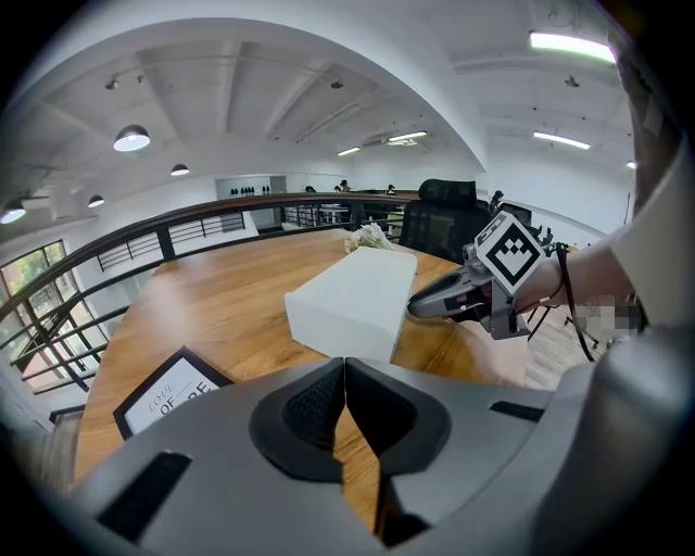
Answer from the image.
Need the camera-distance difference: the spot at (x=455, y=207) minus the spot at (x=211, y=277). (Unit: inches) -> 12.6 inches
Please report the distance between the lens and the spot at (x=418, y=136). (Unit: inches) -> 123.6 inches
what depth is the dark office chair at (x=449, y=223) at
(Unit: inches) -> 29.6 inches
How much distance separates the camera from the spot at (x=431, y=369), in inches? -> 7.2 inches
